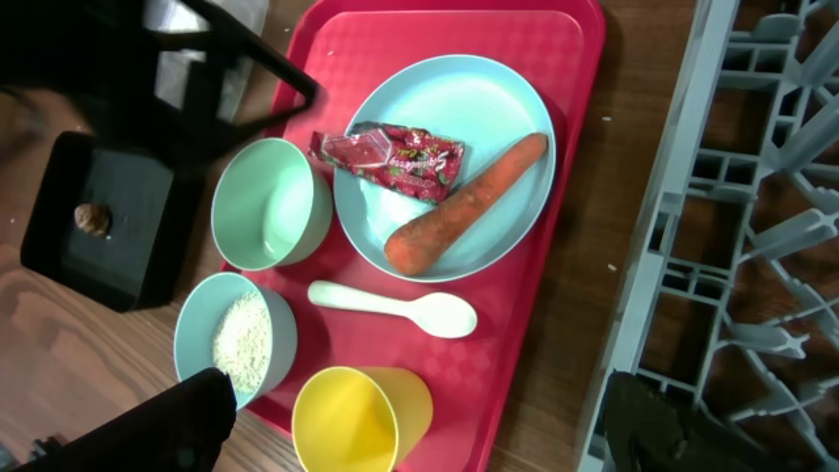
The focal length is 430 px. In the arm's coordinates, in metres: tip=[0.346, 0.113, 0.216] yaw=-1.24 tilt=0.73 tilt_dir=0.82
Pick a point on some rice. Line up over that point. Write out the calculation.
Rice: pixel (243, 332)
Where the gripper would land: (541, 344)
Offset right in the picture ≈ -0.266 m
Offset up in the picture ≈ 0.005 m
Picture right, in the arm's axes = (cos(yaw), sin(yaw)) = (cos(-1.24), sin(-1.24)) = (0.325, -0.946)
Picture up, in the arm's axes = (-sin(yaw), cos(yaw)) = (0.946, 0.325)
Move = offset right · picture right + offset up · picture up = -0.266 · (0.325, -0.946) + 0.005 · (0.946, 0.325) = (-0.082, 0.253) m
Goal = tip + move = (0.346, 0.113) + (-0.082, 0.253) = (0.264, 0.366) m
Distance to move = √((-0.082)² + 0.253²) = 0.266 m
Lined up already (within 0.02 m)? 0.266 ≥ 0.02, so no
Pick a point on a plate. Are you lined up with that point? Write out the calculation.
Plate: pixel (459, 96)
Where the gripper would land: (541, 344)
Offset right in the picture ≈ -0.054 m
Offset up in the picture ≈ 0.198 m
Picture right, in the arm's axes = (cos(yaw), sin(yaw)) = (cos(-1.24), sin(-1.24)) = (0.325, -0.946)
Picture up, in the arm's axes = (-sin(yaw), cos(yaw)) = (0.946, 0.325)
Move = offset right · picture right + offset up · picture up = -0.054 · (0.325, -0.946) + 0.198 · (0.946, 0.325) = (0.170, 0.115) m
Goal = tip + move = (0.346, 0.113) + (0.170, 0.115) = (0.516, 0.228) m
Distance to move = √(0.170² + 0.115²) = 0.205 m
Lined up (within 0.02 m)? 0.205 ≥ 0.02, so no
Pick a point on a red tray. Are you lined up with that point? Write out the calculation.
Red tray: pixel (362, 38)
Where the gripper would land: (541, 344)
Offset right in the picture ≈ -0.153 m
Offset up in the picture ≈ 0.285 m
Picture right, in the arm's axes = (cos(yaw), sin(yaw)) = (cos(-1.24), sin(-1.24)) = (0.325, -0.946)
Picture up, in the arm's axes = (-sin(yaw), cos(yaw)) = (0.946, 0.325)
Move = offset right · picture right + offset up · picture up = -0.153 · (0.325, -0.946) + 0.285 · (0.946, 0.325) = (0.220, 0.237) m
Goal = tip + move = (0.346, 0.113) + (0.220, 0.237) = (0.566, 0.350) m
Distance to move = √(0.220² + 0.237²) = 0.323 m
Lined up (within 0.02 m)? 0.323 ≥ 0.02, so no
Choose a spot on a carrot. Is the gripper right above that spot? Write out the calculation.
Carrot: pixel (429, 234)
Where the gripper would land: (541, 344)
Offset right in the picture ≈ -0.070 m
Offset up in the picture ≈ 0.077 m
Picture right, in the arm's axes = (cos(yaw), sin(yaw)) = (cos(-1.24), sin(-1.24)) = (0.325, -0.946)
Picture up, in the arm's axes = (-sin(yaw), cos(yaw)) = (0.946, 0.325)
Move = offset right · picture right + offset up · picture up = -0.070 · (0.325, -0.946) + 0.077 · (0.946, 0.325) = (0.050, 0.091) m
Goal = tip + move = (0.346, 0.113) + (0.050, 0.091) = (0.396, 0.204) m
Distance to move = √(0.050² + 0.091²) = 0.104 m
Lined up (within 0.02 m)? 0.104 ≥ 0.02, so no
